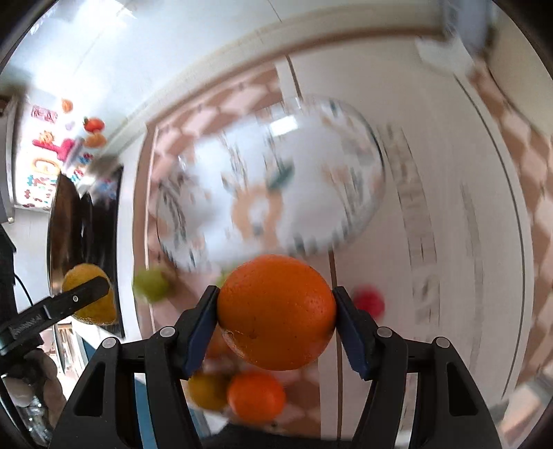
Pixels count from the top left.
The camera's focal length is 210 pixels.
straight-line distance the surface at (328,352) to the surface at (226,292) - 151 millimeters
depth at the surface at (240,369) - 222 millimeters
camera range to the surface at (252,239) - 222 millimeters
